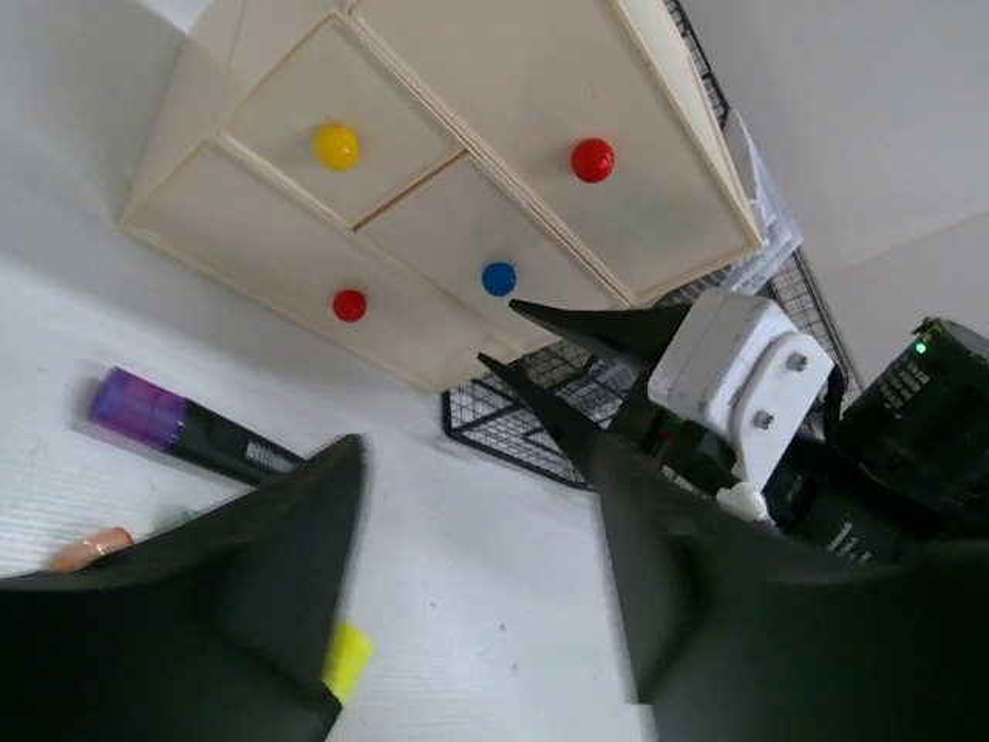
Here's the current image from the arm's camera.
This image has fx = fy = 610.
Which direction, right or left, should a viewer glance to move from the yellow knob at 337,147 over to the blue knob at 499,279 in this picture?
right

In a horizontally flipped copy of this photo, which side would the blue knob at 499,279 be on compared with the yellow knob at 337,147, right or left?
left

